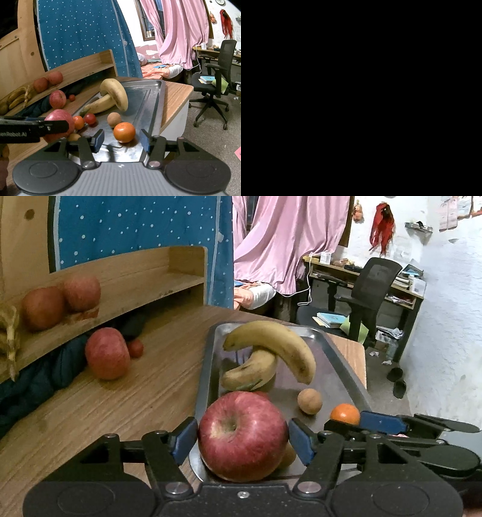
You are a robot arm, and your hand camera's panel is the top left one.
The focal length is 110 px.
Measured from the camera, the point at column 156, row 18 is 179 centimeters away.
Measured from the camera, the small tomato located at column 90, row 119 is 22 centimeters away.
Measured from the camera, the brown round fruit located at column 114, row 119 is 19 centimeters away.
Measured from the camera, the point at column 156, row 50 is 241 centimeters away.
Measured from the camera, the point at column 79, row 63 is 49 centimeters away.
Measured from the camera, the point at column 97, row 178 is 4 centimeters away.
